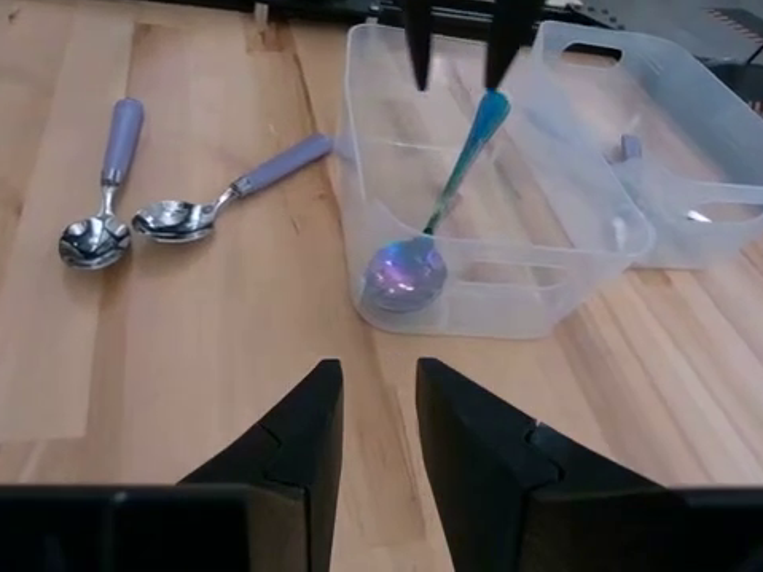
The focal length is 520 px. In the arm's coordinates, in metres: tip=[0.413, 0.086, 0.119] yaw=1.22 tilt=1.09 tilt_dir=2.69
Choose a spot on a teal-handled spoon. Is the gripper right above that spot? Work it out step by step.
Teal-handled spoon: at (438, 214)
Spot straight below the gripper: (303, 547)
Error right in the picture: about 0.081 m
Error up in the picture: about 0.210 m
Picture right, in the arm's axes = (cos(yaw), sin(yaw)) = (cos(1.22), sin(1.22)) = (0.344, 0.939)
Picture up, in the arm's axes = (-sin(yaw), cos(yaw)) = (-0.939, 0.344)
Move = error right * picture right + error up * picture up = 0.081 * (0.344, 0.939) + 0.210 * (-0.939, 0.344) = (-0.169, 0.148) m
Target = tip + move = (0.413, 0.086) + (-0.169, 0.148) = (0.244, 0.234) m
Distance to move = sqrt((-0.169)^2 + 0.148^2) = 0.225 m
Lined up (within 0.02 m)? 0.225 >= 0.02, so no
